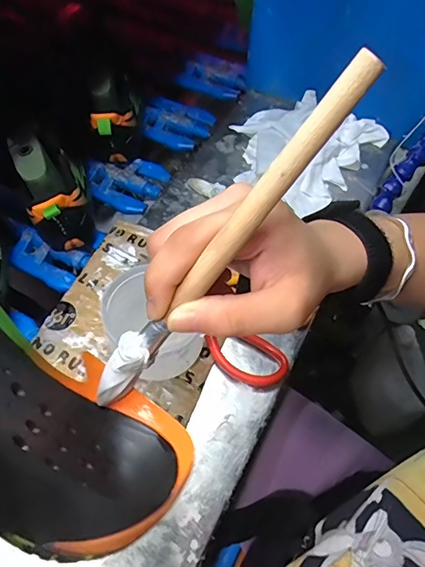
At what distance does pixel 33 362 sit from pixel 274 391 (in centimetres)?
28.1

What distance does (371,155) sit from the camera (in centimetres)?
63.5

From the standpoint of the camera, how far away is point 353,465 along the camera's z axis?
1.696 ft

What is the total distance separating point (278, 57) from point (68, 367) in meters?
0.53

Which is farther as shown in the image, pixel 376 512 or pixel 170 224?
pixel 376 512

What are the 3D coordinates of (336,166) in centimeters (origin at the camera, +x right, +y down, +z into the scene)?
(16.9, -16.0, 61.1)

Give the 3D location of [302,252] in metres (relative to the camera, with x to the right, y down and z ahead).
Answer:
(0.041, -0.014, 0.203)

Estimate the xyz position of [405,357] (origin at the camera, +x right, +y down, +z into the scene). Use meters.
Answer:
(0.451, 0.173, 1.047)

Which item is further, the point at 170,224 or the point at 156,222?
the point at 156,222

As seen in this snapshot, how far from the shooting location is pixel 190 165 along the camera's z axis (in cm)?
62.0

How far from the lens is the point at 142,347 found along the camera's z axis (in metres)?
0.21

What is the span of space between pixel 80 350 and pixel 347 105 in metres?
0.37

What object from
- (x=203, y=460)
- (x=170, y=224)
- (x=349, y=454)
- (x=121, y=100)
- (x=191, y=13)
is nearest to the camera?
(x=170, y=224)

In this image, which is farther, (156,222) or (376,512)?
(156,222)

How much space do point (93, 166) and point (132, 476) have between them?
520mm

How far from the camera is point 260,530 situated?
450 millimetres

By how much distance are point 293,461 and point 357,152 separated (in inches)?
16.60

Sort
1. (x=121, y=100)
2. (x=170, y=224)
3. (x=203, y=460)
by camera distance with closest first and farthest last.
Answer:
1. (x=170, y=224)
2. (x=203, y=460)
3. (x=121, y=100)

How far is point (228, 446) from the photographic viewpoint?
41.4cm

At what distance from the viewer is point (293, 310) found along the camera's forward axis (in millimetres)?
198

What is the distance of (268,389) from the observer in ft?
1.46

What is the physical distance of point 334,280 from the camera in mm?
228

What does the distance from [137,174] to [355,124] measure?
1.066 feet
